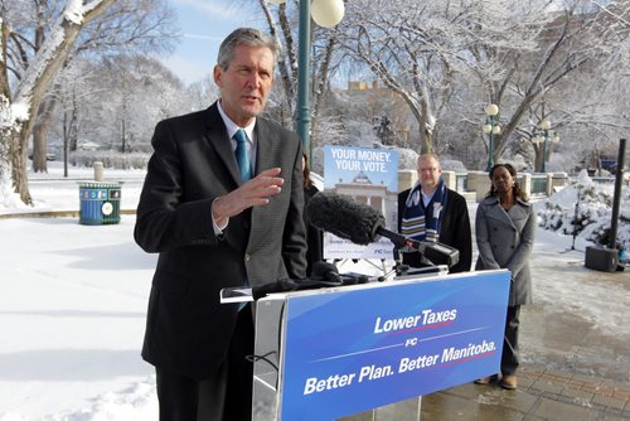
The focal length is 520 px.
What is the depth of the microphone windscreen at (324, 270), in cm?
158.0
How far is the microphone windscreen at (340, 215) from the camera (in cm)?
166.1
